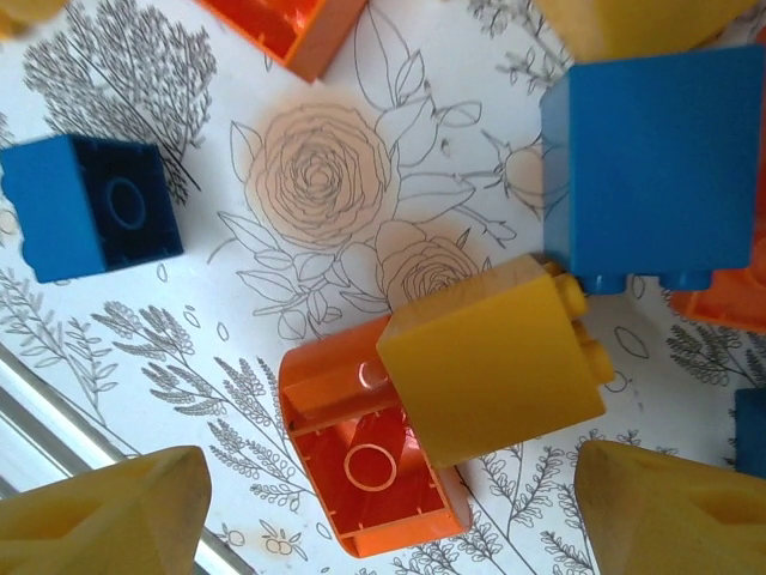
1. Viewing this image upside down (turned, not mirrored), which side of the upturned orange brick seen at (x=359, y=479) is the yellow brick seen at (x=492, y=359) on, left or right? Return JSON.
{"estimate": "left"}
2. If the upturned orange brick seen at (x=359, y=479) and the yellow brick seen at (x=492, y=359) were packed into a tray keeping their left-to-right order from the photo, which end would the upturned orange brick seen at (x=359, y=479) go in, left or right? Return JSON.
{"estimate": "left"}
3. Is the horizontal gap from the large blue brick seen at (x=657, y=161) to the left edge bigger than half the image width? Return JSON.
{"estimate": "yes"}
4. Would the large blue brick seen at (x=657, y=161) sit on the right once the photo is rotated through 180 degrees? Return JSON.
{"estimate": "no"}
